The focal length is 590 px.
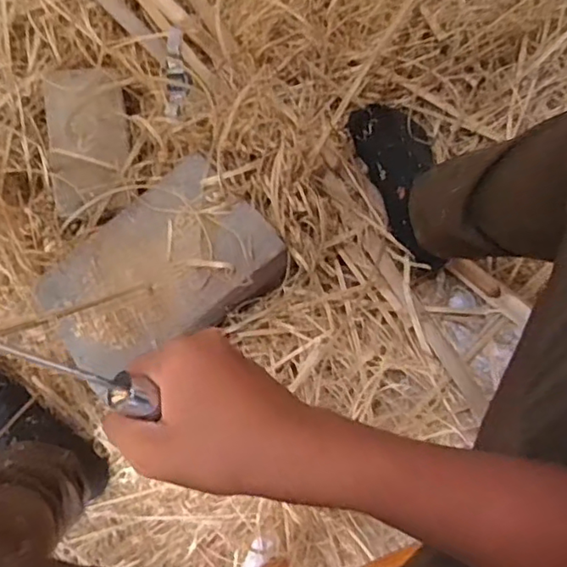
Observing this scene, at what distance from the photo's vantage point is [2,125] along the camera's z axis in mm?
793

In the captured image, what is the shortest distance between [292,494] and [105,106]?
0.646 m

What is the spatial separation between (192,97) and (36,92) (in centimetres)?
22.3

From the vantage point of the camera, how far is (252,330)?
72.7 centimetres

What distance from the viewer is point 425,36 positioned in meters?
0.762

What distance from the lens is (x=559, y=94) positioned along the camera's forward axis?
76.9cm

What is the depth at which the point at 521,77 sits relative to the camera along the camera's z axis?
0.771m

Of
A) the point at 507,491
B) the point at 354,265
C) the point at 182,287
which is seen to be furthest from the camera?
the point at 354,265

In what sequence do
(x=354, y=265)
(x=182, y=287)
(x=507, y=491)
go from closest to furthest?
1. (x=507, y=491)
2. (x=182, y=287)
3. (x=354, y=265)

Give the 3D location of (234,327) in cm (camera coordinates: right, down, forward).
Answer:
(-6.1, 5.5, 72.4)

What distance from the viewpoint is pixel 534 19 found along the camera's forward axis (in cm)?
74.3

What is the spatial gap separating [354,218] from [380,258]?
6.0cm

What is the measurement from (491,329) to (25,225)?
0.622 meters

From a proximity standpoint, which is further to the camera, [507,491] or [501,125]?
[501,125]

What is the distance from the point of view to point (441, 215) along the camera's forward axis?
605mm

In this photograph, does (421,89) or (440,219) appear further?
(421,89)

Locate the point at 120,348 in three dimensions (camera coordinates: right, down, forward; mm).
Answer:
(-187, 75, 670)

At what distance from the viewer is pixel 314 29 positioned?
29.96 inches

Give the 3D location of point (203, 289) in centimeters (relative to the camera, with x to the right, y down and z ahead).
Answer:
(-9.2, 0.7, 67.8)

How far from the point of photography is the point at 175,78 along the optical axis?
0.790m

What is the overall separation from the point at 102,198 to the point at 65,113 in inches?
4.85

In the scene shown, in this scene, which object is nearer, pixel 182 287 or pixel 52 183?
pixel 182 287

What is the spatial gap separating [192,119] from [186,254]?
7.70 inches
